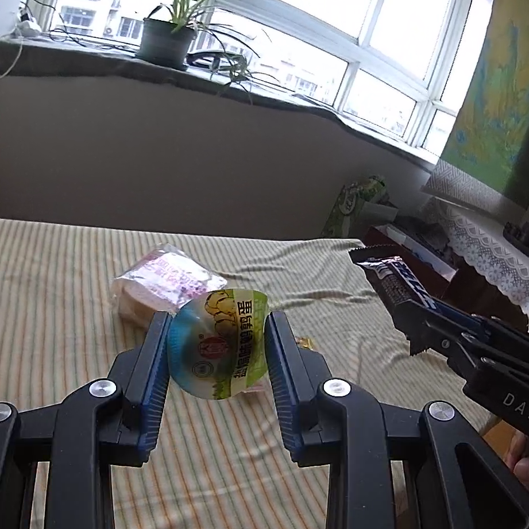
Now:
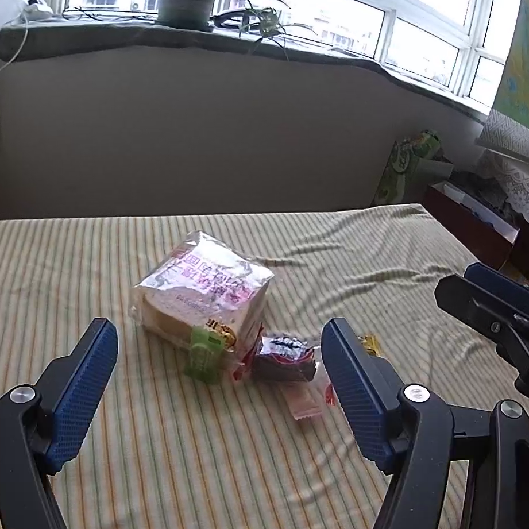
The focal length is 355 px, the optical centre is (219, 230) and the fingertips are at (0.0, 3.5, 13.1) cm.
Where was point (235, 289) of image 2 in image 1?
[197, 290]
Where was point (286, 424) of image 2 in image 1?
[236, 397]
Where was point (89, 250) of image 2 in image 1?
[72, 252]
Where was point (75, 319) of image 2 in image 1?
[61, 305]
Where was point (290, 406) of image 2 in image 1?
[239, 383]
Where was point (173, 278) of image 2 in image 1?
[147, 275]
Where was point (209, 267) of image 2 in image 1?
[176, 270]
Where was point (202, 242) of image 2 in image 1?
[169, 251]
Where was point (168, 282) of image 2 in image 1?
[142, 277]
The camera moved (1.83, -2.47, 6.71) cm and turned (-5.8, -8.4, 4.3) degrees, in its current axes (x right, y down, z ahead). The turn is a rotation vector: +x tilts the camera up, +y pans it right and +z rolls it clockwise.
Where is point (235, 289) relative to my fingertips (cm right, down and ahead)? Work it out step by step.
Match in image 1: (197, 290)
Lens distortion: small
With the camera's turn undone = (197, 290) rotated by (5.8, 8.4, -4.3) degrees = (252, 253)
Shift in y = 253 - 289 = -36 px
Pixels from centre = 253 - 230 = 23 px
Depth = (focal length * move down - pixels from centre * move ahead) / shift = (355 * (-2.47) - 23 * 6.71) / (-36) = (-876.85 - 154.33) / (-36) = -1031.18 / (-36) = 28.6 cm
Right of the camera = (x - centre x) * depth / focal length = (235 - 219) * 28.6 / 355 = 1.3 cm
Down from the camera = (y - centre y) * depth / focal length = (289 - 230) * 28.6 / 355 = 4.8 cm
From the fingertips = (right, down, depth) - fingertips = (1.3, 4.8, 28.6) - (0.0, 3.5, 13.1) = (1.3, 1.3, 15.5) cm
Between the fingers? no
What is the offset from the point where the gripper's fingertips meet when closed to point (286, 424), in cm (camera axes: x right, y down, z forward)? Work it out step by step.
Match in image 1: (236, 397)
Lens distortion: too large to triangulate
Depth ~ 21.9 cm
Right of the camera ~ 4.7 cm
Down from the camera ~ 13.6 cm
From the fingertips = (right, down, depth) - fingertips = (4.7, 13.6, 21.9) - (0.0, 3.5, 13.1) = (4.7, 10.1, 8.8) cm
Between the fingers? no
